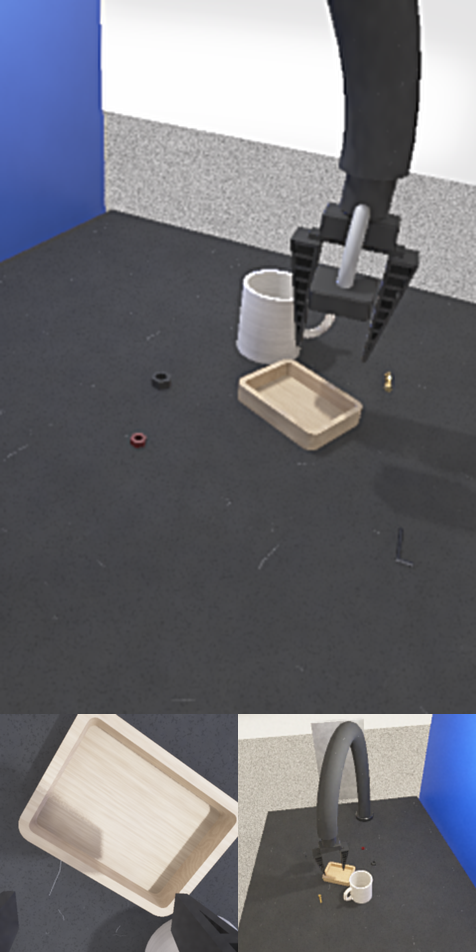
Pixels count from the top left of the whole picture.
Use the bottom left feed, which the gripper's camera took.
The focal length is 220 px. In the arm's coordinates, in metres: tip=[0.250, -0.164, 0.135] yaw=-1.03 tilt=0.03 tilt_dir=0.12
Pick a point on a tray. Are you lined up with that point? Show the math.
Tray: pixel (129, 814)
Spot straight below the gripper: (94, 869)
Error right in the picture ~ 0.022 m
Error up in the picture ~ 0.031 m
Picture right, in the arm's axes = (cos(yaw), sin(yaw)) = (cos(-1.03), sin(-1.03)) = (0.515, -0.857)
Picture up, in the arm's axes = (-sin(yaw), cos(yaw)) = (0.857, 0.515)
Move = error right * picture right + error up * picture up = 0.022 * (0.515, -0.857) + 0.031 * (0.857, 0.515) = (0.038, -0.003) m
New position = tip + move = (0.250, -0.164) + (0.038, -0.003) = (0.288, -0.167) m
Distance to move = sqrt(0.038**2 + (-0.003)**2) = 0.038 m
Lined up (within 0.02 m)? 0.038 >= 0.02, so no
